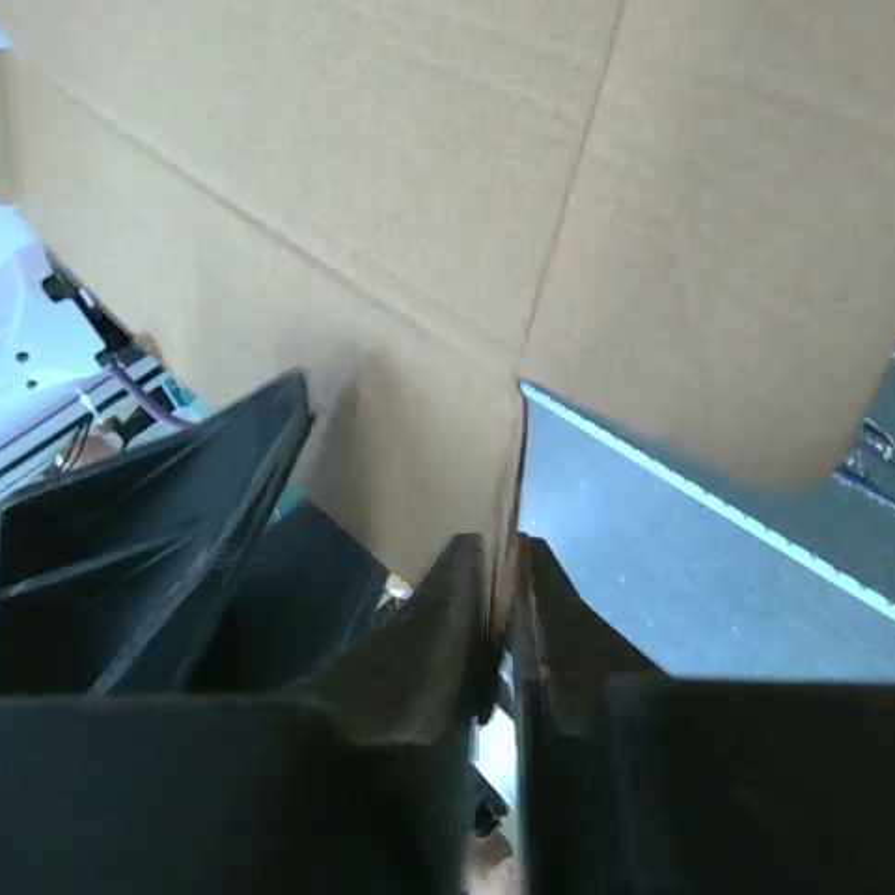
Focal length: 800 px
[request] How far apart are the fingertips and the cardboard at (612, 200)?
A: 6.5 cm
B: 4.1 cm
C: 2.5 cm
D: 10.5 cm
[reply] A: 6.5 cm
